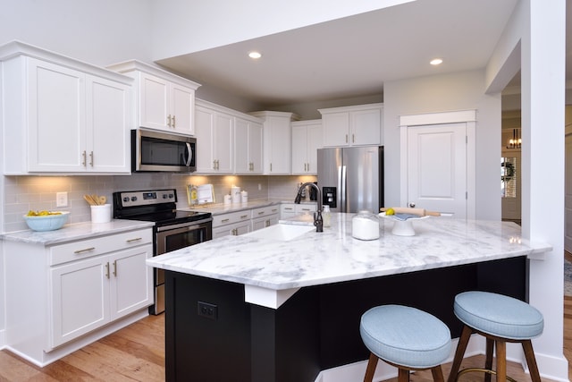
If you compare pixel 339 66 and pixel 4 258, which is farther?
pixel 339 66

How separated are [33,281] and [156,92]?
73.1 inches

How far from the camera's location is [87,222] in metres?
2.76

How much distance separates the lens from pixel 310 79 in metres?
4.09

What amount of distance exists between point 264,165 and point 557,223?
150 inches

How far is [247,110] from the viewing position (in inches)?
208

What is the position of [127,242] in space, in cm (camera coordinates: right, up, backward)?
(-131, -43, -255)

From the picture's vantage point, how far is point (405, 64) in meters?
3.53

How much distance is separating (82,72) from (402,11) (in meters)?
2.55

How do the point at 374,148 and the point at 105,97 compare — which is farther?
the point at 374,148

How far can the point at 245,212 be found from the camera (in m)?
4.13

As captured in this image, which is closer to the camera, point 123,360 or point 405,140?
point 123,360

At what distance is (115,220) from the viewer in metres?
2.87

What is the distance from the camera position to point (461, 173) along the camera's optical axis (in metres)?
3.78

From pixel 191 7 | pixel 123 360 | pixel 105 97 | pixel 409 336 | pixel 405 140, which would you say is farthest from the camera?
pixel 405 140

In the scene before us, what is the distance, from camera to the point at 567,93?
4.55 meters

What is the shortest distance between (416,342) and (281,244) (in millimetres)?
792

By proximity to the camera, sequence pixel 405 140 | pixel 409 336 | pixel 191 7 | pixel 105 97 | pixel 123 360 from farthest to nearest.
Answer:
pixel 405 140
pixel 191 7
pixel 105 97
pixel 123 360
pixel 409 336

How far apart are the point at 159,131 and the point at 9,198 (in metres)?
1.27

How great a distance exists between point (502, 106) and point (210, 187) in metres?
5.31

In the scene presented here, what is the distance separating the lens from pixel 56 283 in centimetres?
208

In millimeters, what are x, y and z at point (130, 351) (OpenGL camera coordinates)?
(-1129, -1165, -2252)

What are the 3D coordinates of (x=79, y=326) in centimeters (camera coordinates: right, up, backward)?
(-149, -98, -223)
